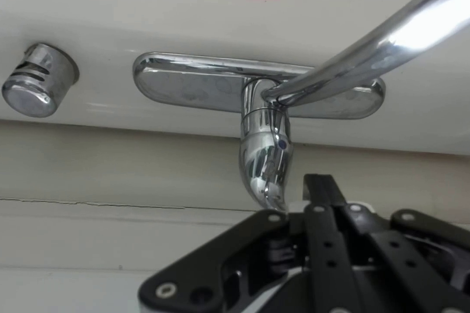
**What is the depth value of the metal cap?**
~27.7 cm

**If you measured the metal cap with a tape, what would you get along its longest side?**
~6.9 cm

**Please determine how far apart the faucet handle near (266, 171) and the metal cap near (40, 82) are.**
~21.3 cm

